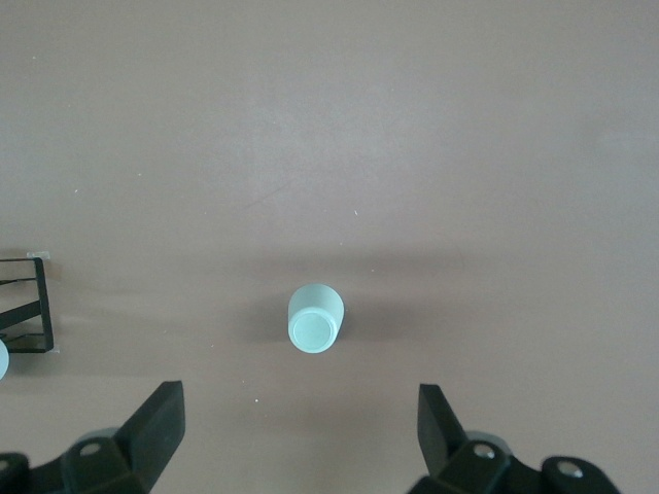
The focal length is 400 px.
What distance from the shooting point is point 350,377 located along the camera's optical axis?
1.827ft

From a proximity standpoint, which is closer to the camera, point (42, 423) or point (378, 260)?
point (378, 260)

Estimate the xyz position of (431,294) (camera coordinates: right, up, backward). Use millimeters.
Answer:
(135, -63, -539)

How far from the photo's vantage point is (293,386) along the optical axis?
0.56 meters

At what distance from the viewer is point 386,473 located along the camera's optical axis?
1.897 ft

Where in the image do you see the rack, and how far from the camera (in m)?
(25, 309), 0.503 m

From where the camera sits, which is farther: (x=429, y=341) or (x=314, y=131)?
(x=429, y=341)

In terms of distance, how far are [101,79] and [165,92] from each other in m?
0.08

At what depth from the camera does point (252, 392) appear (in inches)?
22.10

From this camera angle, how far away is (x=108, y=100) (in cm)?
50.6

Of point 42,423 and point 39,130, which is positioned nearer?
point 39,130

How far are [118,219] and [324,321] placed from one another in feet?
1.02

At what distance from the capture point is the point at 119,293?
0.54m

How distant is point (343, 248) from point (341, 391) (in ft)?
0.67

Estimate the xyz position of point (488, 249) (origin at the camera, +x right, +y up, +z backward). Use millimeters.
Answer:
(208, -1, -529)

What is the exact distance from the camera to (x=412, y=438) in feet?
1.87

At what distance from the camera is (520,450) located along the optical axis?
1.874 ft

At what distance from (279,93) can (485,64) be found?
261 millimetres
